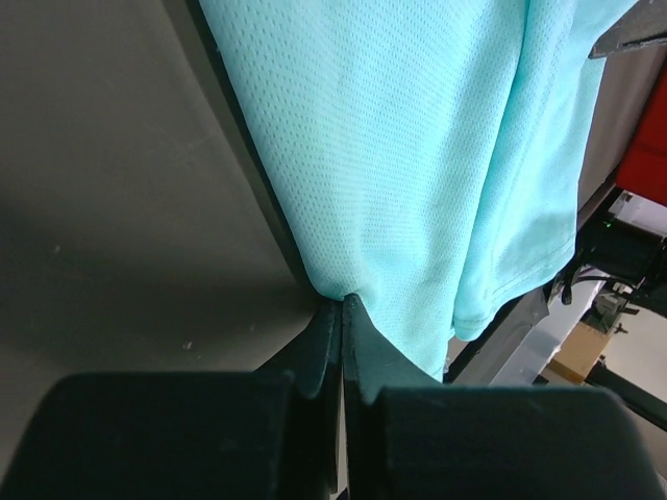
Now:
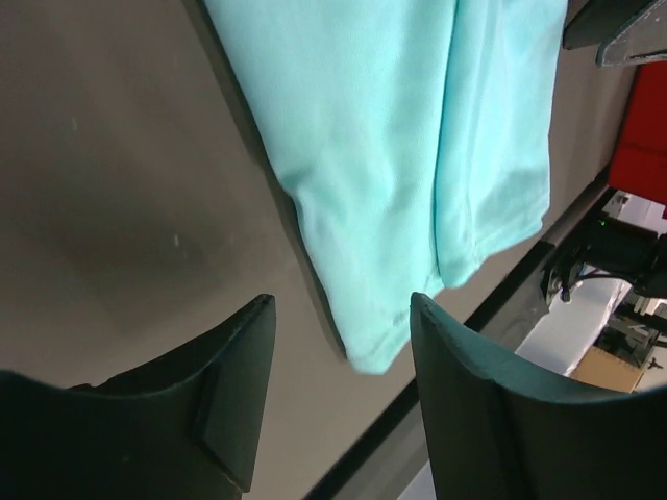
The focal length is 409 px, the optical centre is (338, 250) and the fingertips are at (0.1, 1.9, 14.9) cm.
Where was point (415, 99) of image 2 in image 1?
[459, 176]
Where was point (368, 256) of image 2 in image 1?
[395, 327]
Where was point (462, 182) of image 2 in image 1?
[490, 247]
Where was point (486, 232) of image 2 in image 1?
[503, 282]
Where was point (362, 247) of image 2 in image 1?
[389, 324]
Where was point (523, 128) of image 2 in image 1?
[552, 174]
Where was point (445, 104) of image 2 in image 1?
[488, 177]
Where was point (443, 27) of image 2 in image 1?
[496, 102]
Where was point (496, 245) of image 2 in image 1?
[513, 293]
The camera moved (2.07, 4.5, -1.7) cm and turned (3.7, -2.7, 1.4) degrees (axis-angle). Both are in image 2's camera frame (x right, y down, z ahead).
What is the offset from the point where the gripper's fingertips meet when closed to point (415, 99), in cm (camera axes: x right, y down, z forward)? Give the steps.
In image 1: (459, 176)
Lens distortion: small
Without the rotation = (459, 176) rotated by (-3.7, 2.7, -1.4) degrees = (477, 199)
Shift in y = 199 - 99 = 100 px
Pixels from centre = 199 - 250 = -51 px
Depth = (focal length * move down - pixels from centre * move ahead) / shift = (409 * 4.5 - (-51) * (-1.7)) / 100 = (1840.5 - 86.7) / 100 = 1753.8 / 100 = 17.5 cm
Right of the camera = (x - centre x) * depth / focal length = (415 - 338) * 17.5 / 409 = 3.3 cm
Down from the camera = (y - centre y) * depth / focal length = (99 - 250) * 17.5 / 409 = -6.5 cm
Offset = (right, down, depth) - fingertips = (3.3, -6.5, 17.5) - (0.1, 1.9, 14.9) = (3.2, -8.4, 2.6) cm
If I closed now, would that point be between the fingertips? no
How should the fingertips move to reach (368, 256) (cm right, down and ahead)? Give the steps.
In image 1: (395, 327)
Lens distortion: small
Without the rotation = (395, 327) rotated by (-3.7, 2.7, -1.4) degrees = (418, 354)
Shift in y = 354 - 256 = 98 px
Pixels from centre = 354 - 250 = 104 px
Depth = (focal length * move down - pixels from centre * move ahead) / shift = (409 * 4.5 - 104 * (-1.7)) / 98 = (1840.5 - (-176.8)) / 98 = 2017.3 / 98 = 20.6 cm
Right of the camera = (x - centre x) * depth / focal length = (368 - 338) * 20.6 / 409 = 1.5 cm
Down from the camera = (y - centre y) * depth / focal length = (256 - 250) * 20.6 / 409 = 0.3 cm
Offset = (right, down, depth) - fingertips = (1.5, 0.3, 20.6) - (0.1, 1.9, 14.9) = (1.4, -1.6, 5.7) cm
If I closed now, would that point be between the fingertips? no
